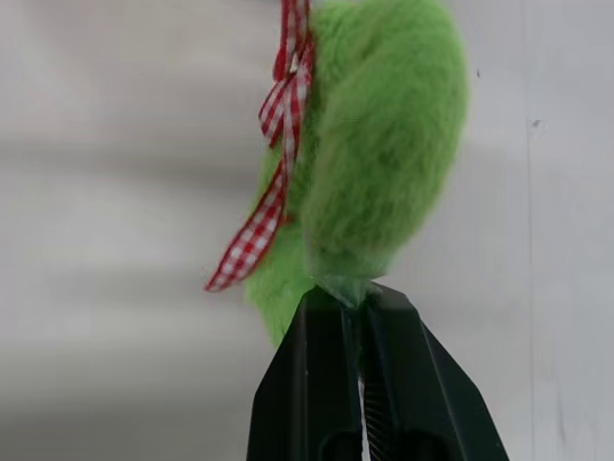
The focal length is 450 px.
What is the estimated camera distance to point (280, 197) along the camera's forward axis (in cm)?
10.0

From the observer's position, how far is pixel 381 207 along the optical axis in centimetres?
6.8

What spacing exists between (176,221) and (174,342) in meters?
0.041

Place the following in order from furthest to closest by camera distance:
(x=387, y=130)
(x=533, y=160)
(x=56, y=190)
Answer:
(x=533, y=160) > (x=56, y=190) > (x=387, y=130)

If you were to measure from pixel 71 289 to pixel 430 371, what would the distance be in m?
0.121

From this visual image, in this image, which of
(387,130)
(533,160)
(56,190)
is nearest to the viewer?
(387,130)

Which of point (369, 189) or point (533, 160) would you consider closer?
point (369, 189)

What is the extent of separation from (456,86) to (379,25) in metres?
0.017

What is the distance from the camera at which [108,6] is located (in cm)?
14.6

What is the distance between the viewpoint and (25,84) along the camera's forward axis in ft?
0.446

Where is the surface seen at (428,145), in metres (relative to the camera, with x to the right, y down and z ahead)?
(0.017, -0.012, 0.065)

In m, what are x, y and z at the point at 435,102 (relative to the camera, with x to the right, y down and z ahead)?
(0.018, -0.018, 0.065)

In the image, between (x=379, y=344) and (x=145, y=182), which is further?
(x=145, y=182)

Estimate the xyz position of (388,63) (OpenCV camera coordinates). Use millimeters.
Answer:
(12, -25, 67)

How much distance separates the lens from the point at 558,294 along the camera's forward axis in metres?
0.261

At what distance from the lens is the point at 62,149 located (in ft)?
0.462

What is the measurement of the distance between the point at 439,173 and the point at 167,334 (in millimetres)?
117

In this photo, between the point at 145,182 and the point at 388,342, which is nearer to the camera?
the point at 388,342

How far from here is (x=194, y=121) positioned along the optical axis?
157 mm

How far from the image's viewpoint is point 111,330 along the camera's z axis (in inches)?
5.82

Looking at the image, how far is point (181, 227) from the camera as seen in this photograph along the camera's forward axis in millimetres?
155

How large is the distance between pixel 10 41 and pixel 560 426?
324mm
